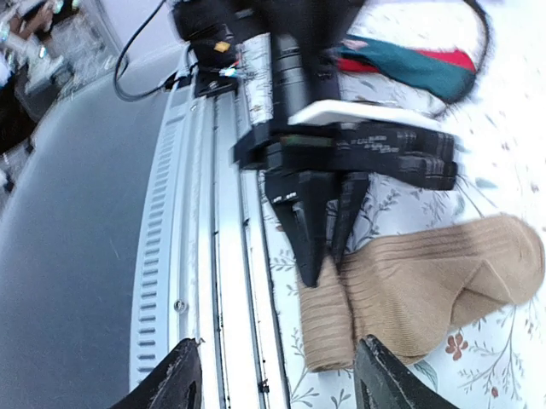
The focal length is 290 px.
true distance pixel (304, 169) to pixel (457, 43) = 0.438 m.
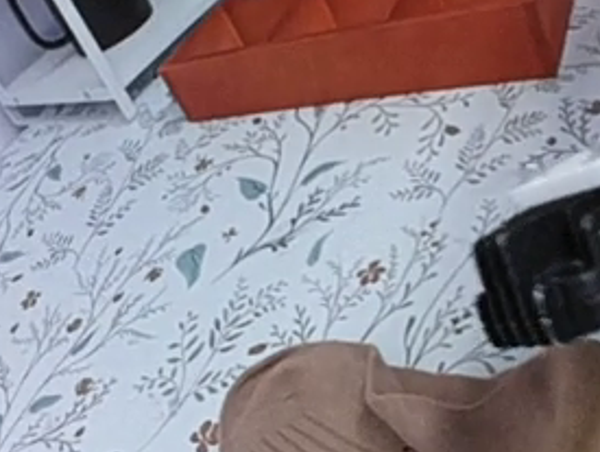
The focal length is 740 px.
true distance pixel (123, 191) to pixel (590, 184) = 0.414 m.
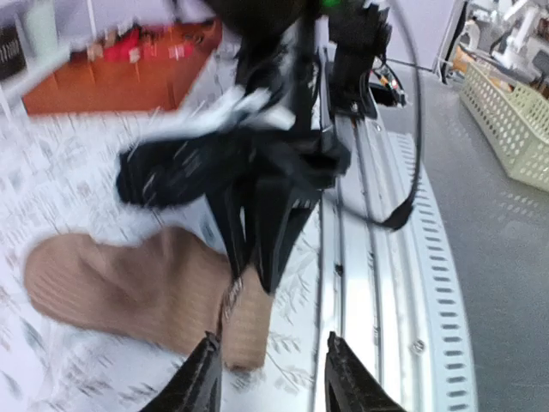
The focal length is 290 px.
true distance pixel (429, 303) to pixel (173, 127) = 0.222 m.
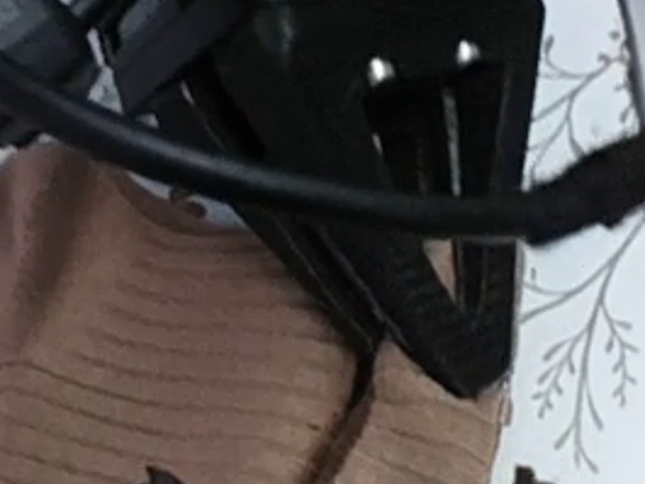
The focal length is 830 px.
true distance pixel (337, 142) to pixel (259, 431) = 0.063 m.
